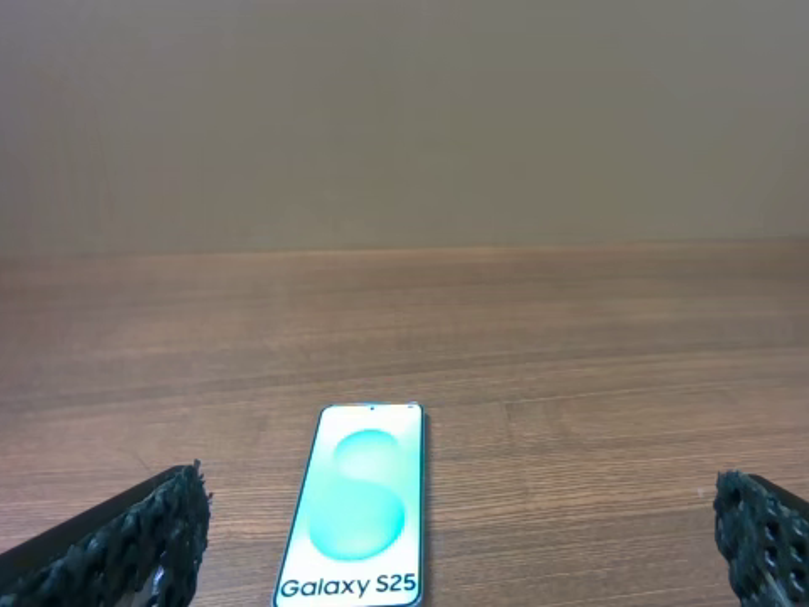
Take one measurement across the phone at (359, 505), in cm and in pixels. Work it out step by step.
True span: about 6.9 cm
Opposite edges: (297, 504), (421, 506)
Apparent span = sqrt((421 - 297)^2 + (506 - 504)^2) = 124 px
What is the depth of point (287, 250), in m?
0.605
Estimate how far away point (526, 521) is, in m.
0.301
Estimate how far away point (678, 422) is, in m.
0.376
